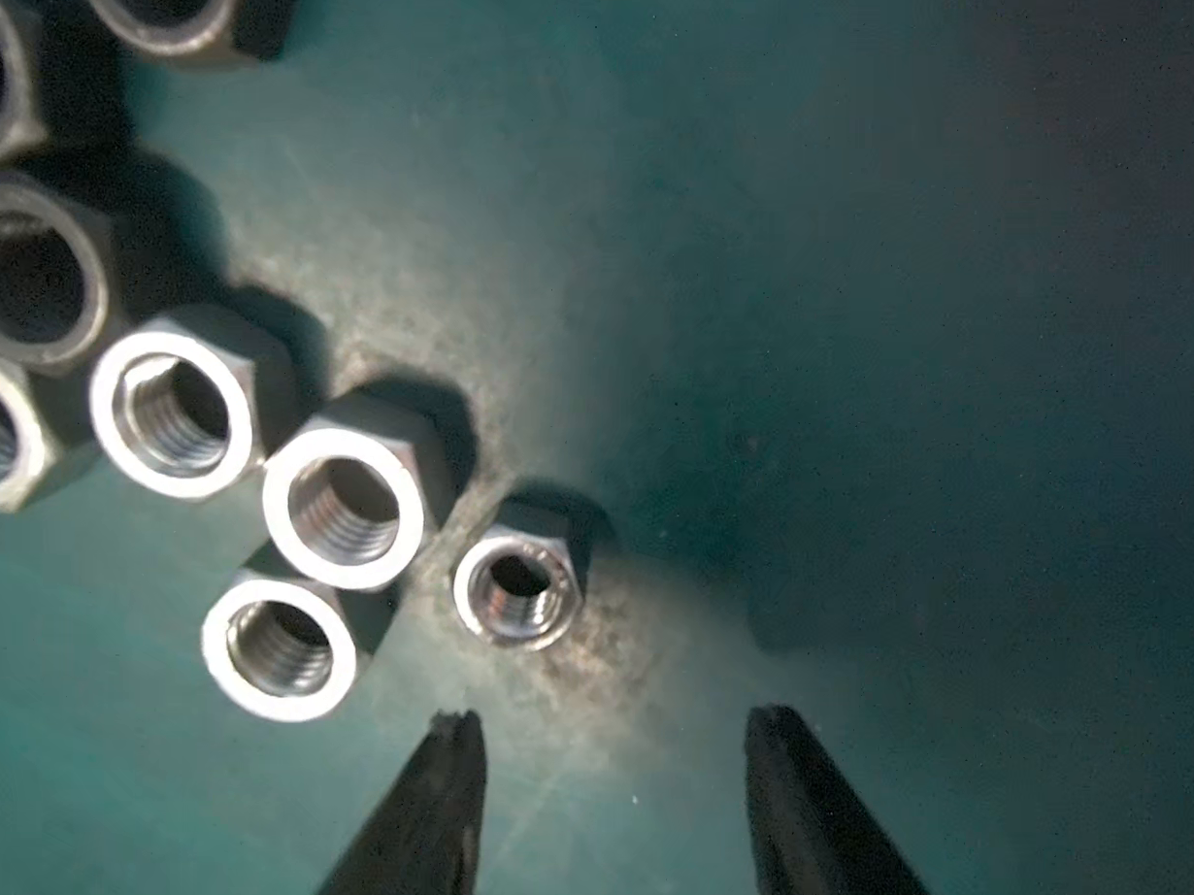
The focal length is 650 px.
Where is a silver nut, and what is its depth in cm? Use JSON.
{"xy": [189, 417], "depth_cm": 10.0}
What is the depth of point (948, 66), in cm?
8.5
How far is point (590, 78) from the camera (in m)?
0.087
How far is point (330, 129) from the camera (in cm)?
9.0
